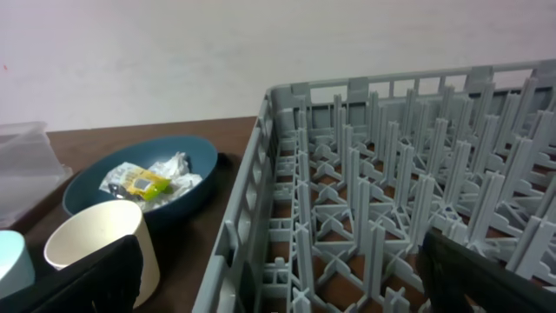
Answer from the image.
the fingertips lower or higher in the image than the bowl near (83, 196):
lower
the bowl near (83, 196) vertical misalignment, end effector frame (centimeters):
13.9 down
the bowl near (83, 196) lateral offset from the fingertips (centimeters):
26.5 to the left
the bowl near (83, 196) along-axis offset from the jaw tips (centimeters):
25.2
